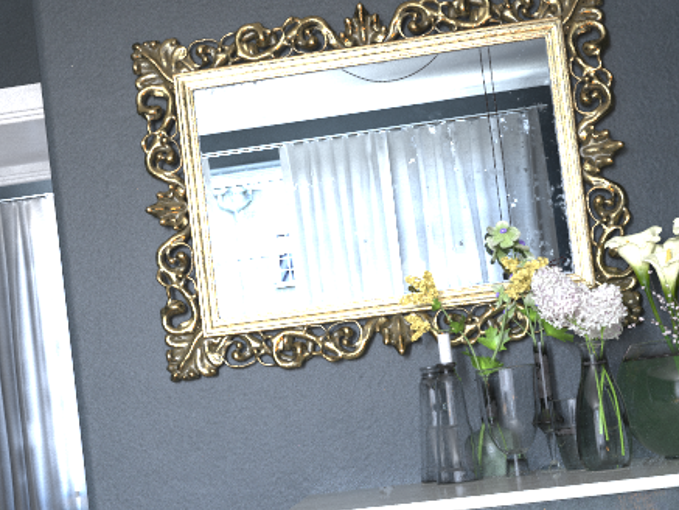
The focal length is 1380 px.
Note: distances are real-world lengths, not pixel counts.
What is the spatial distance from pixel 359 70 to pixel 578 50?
48 cm

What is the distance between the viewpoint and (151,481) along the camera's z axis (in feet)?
10.1

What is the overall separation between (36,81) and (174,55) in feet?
4.47

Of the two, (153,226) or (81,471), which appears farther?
(81,471)

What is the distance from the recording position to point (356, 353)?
9.94 feet

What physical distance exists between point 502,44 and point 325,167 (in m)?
0.47

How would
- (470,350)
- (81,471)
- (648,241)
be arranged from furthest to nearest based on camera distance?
(81,471)
(470,350)
(648,241)

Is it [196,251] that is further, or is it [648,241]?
[196,251]

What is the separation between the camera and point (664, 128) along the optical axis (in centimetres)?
307

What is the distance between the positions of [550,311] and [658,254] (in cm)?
34

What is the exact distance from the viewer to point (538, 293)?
8.67ft

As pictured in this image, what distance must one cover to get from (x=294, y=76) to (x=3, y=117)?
1544 mm

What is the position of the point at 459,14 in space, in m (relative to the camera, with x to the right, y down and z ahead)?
(0.26, -0.52, 3.09)

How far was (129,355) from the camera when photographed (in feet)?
10.2

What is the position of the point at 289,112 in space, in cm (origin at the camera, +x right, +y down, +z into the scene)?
(-11, -32, 311)

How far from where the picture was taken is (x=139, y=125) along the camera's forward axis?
3152 mm

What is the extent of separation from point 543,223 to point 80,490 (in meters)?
6.31

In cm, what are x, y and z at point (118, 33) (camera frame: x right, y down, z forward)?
(-51, -50, 318)

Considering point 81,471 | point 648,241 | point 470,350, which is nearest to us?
point 648,241

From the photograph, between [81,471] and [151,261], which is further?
[81,471]

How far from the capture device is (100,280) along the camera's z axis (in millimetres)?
3122

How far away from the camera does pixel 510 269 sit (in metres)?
2.99

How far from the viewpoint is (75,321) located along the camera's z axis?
123 inches
